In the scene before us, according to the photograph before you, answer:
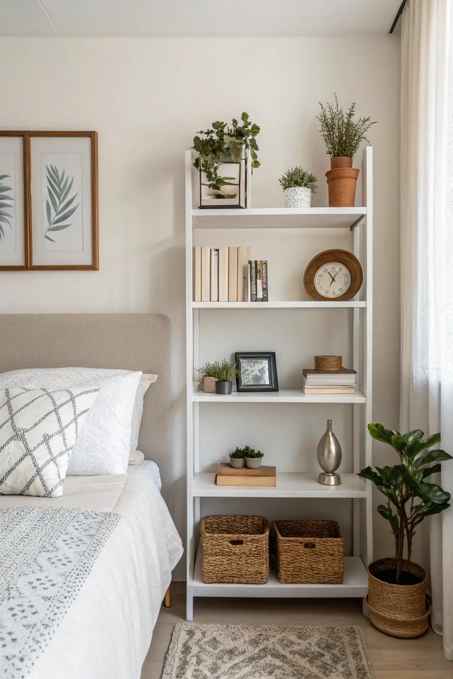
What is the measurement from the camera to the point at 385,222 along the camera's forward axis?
251cm

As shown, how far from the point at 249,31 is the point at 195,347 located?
1.48m

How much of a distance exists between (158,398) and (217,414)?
306mm

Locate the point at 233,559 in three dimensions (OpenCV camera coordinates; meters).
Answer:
(0.03, 0.91, 2.21)

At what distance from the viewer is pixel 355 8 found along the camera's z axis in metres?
2.30

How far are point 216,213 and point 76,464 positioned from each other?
44.9 inches

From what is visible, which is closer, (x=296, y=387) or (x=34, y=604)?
(x=34, y=604)

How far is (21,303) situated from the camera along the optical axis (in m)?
2.57

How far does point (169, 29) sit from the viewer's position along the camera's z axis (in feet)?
8.05

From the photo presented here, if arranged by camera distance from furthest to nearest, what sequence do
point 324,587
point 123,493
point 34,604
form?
1. point 324,587
2. point 123,493
3. point 34,604

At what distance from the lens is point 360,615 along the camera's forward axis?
225 cm

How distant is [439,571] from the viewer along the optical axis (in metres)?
2.07

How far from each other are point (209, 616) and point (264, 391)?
97cm

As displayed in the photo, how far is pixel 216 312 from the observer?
8.35 ft

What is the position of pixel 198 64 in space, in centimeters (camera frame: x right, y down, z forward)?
(-13, -129, 252)

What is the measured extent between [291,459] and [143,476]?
2.54 ft

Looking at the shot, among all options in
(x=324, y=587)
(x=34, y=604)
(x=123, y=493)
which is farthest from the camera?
(x=324, y=587)

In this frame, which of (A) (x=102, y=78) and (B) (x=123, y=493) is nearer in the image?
(B) (x=123, y=493)

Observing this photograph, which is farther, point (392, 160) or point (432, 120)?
point (392, 160)

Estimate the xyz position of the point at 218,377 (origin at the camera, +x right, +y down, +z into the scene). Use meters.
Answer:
(-0.04, 0.17, 2.36)

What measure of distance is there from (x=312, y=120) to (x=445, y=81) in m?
0.70

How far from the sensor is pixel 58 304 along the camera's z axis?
2.57 meters

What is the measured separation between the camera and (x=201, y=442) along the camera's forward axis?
101 inches
